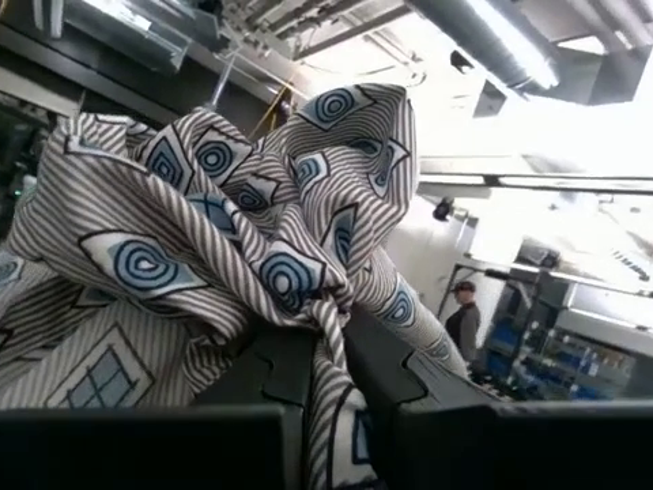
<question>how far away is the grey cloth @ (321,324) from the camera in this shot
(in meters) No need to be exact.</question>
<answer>Somewhere near 0.08 meters.</answer>
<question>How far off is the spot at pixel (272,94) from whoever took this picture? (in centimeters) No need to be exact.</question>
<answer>The depth is 443 centimeters.</answer>
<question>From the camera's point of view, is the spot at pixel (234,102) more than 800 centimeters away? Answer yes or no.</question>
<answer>No.</answer>
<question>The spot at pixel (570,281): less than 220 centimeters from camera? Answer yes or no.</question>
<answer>No.</answer>
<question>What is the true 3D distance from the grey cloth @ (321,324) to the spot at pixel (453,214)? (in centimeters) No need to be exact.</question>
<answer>Looks like 475 centimeters.</answer>
